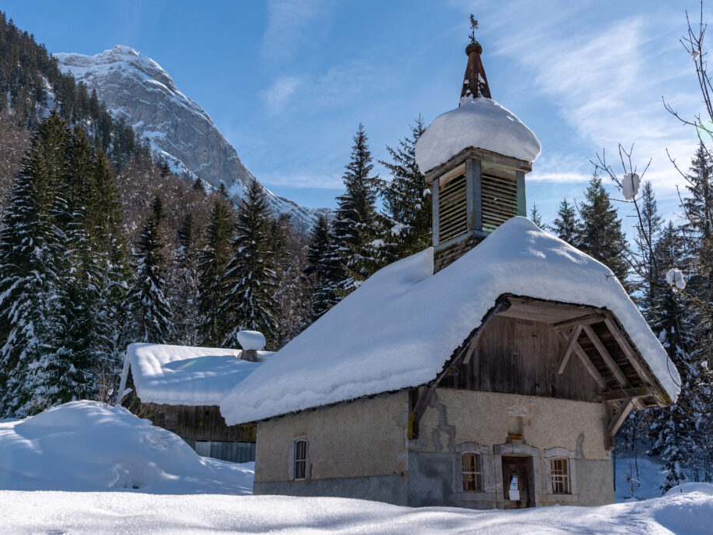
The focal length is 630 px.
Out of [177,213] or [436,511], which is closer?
[436,511]

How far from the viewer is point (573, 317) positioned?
11434 mm

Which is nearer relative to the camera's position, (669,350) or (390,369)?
(390,369)

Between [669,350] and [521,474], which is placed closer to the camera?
[521,474]

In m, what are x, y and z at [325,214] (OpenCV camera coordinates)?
(-2.46, -4.23, 50.56)

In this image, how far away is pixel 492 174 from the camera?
1403cm

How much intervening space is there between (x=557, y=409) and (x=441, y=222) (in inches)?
195

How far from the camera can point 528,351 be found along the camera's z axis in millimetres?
11759

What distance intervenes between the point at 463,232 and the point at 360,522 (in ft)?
30.7

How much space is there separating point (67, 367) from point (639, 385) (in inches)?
1191

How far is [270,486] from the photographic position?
561 inches

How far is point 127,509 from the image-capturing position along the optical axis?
176 inches

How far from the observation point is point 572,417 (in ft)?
39.5

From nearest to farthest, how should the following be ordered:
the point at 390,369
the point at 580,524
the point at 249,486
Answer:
the point at 580,524
the point at 390,369
the point at 249,486

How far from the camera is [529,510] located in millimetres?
6380

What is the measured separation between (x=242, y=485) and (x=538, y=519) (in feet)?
50.4

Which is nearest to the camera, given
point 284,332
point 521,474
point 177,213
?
point 521,474

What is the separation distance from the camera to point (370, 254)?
23.2 metres

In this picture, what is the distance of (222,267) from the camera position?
1733 inches

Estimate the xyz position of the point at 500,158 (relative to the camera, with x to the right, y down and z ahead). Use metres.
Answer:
(3.22, -2.43, 13.96)

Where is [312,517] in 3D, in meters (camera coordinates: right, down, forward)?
(-0.35, 1.99, 5.02)

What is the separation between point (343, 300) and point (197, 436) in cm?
1259

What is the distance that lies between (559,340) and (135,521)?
31.6ft
